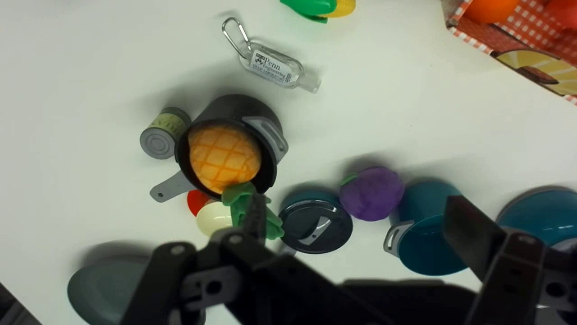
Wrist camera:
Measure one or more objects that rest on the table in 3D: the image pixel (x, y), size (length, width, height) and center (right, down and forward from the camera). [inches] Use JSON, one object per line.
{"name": "hand sanitizer bottle", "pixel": [278, 68], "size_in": [5.0, 1.4, 0.8], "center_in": [-0.9, -4.6, 15.1]}
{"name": "purple toy vegetable", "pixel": [371, 194], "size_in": [3.0, 2.3, 2.5], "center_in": [4.3, 1.3, 17.5]}

